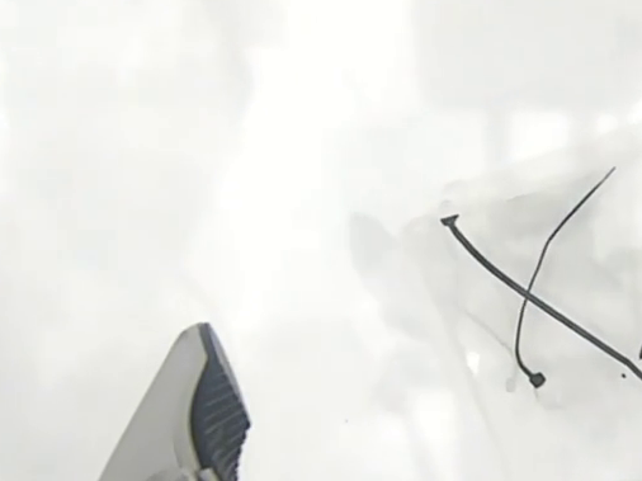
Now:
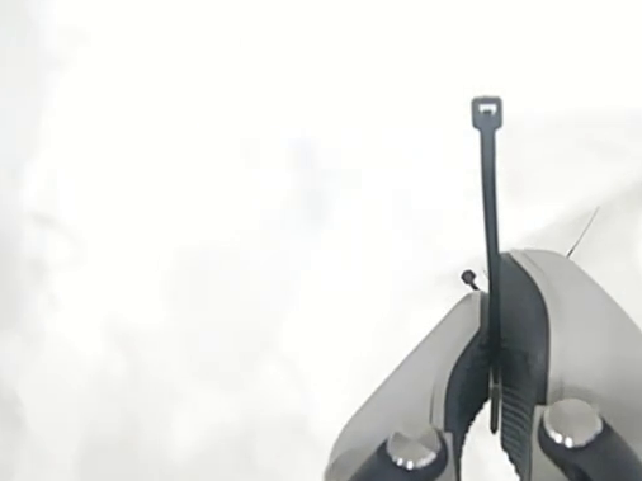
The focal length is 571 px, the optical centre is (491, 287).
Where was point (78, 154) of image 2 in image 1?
out of view
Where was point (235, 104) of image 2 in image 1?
out of view
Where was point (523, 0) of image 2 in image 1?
out of view
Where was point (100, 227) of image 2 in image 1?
out of view
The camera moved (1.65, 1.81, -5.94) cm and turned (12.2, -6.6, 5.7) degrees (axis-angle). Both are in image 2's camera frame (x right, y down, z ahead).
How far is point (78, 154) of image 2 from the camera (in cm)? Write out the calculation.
Match in image 1: out of view, so can't triangulate
Depth: about 29.8 cm
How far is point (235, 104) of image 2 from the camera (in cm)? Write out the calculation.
Match in image 1: out of view, so can't triangulate
Depth: about 26.4 cm
